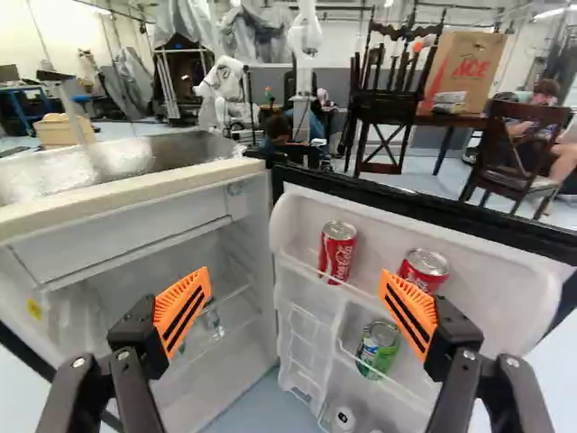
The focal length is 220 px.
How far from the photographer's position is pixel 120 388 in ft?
0.284

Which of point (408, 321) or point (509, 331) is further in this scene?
point (509, 331)

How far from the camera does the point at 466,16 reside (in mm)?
5806

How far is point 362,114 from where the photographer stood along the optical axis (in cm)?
184.5

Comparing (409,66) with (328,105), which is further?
(328,105)

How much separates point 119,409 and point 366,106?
6.832 feet

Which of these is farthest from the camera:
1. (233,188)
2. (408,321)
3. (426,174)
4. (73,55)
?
(73,55)

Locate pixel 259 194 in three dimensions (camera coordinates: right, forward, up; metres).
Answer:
(-0.085, 0.470, 0.067)

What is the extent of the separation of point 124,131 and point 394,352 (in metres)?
6.813

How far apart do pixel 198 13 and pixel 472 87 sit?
487.4cm

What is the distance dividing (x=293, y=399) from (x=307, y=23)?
2.040m

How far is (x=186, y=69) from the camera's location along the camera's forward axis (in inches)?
177.66

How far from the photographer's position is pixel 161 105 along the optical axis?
579.1cm

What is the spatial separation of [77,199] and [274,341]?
0.608 m

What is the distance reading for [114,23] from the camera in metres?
5.906

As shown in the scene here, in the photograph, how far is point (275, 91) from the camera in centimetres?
318.4

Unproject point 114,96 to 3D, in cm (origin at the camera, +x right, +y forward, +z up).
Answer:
(-527.7, 605.3, 369.2)

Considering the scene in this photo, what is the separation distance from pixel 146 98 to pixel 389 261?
29.551ft

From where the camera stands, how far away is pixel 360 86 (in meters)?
1.982

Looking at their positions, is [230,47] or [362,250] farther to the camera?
[230,47]

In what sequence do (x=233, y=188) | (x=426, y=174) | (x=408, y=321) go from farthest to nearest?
(x=426, y=174)
(x=233, y=188)
(x=408, y=321)

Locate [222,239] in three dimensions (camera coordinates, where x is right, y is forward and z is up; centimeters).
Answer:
(-26.9, 76.2, -5.1)

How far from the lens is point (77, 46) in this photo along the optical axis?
548.1 cm
